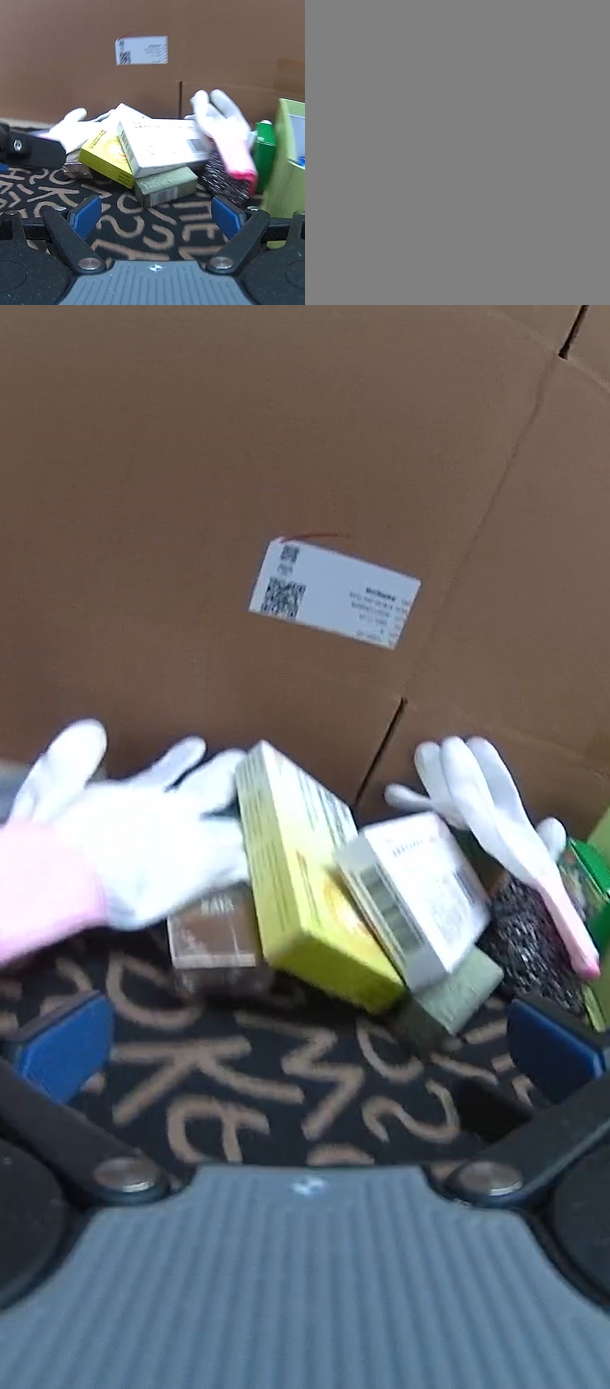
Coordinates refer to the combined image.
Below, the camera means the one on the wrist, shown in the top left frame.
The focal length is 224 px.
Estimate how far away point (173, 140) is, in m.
0.261
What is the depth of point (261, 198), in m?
0.228
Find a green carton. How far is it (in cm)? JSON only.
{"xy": [265, 151], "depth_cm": 21.7}
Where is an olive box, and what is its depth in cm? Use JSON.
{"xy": [167, 186], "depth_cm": 22.0}
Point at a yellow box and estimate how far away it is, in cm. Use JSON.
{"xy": [107, 160], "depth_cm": 23.0}
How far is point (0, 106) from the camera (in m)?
0.449
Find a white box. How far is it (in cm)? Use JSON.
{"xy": [161, 148], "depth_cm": 24.5}
